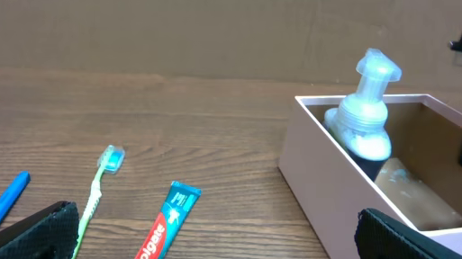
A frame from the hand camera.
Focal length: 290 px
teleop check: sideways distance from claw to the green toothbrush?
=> Just about 5.0 in to the left.
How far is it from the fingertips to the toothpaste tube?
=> I'd put it at 9.0 in.
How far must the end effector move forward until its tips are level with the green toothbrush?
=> 9.0 in.
